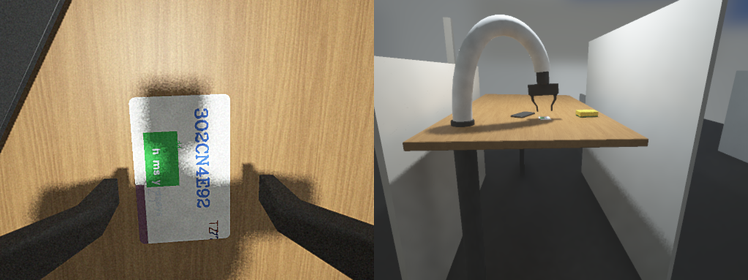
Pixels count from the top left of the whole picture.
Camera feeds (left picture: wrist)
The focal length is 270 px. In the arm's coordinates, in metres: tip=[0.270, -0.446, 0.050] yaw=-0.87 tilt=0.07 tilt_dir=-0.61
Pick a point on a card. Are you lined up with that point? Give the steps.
Card: pixel (182, 166)
Where the gripper would land: (184, 167)
Error right in the picture ≈ -0.001 m
Error up in the picture ≈ 0.001 m
Picture right, in the arm's axes = (cos(yaw), sin(yaw)) = (cos(-0.87), sin(-0.87)) = (0.645, -0.764)
Picture up, in the arm's axes = (-sin(yaw), cos(yaw)) = (0.764, 0.645)
Move = error right × picture right + error up × picture up = -0.001 × (0.645, -0.764) + 0.001 × (0.764, 0.645) = (0.000, 0.001) m
New position = tip + move = (0.270, -0.446) + (0.000, 0.001) = (0.270, -0.445) m
Length of the move = √(0.000² + 0.001²) = 0.001 m
Lined up (within 0.02 m)? 0.001 < 0.02, so yes
